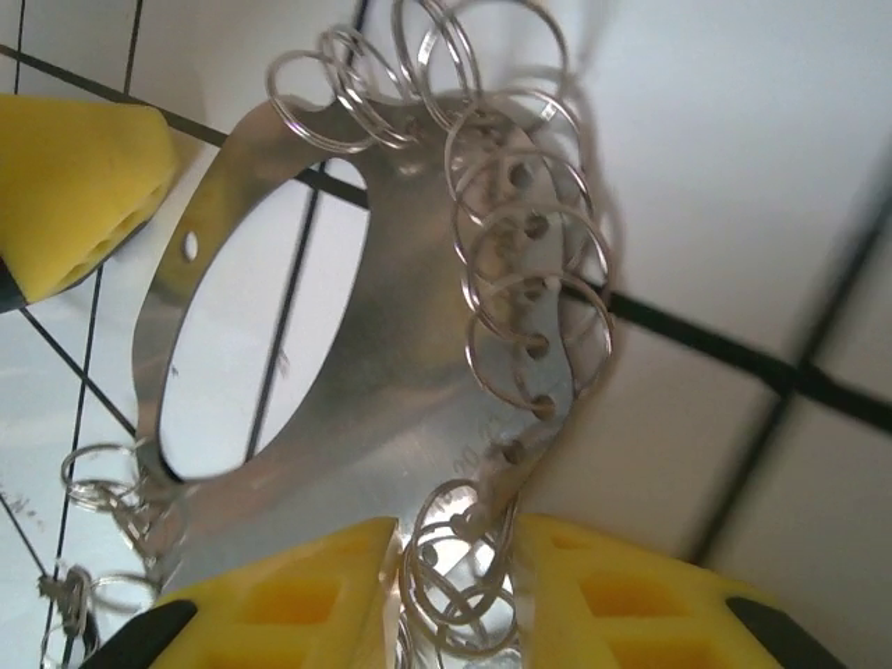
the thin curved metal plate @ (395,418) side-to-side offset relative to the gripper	1.2 cm to the left
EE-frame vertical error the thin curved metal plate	0.8 cm up
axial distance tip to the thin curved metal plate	2.6 cm
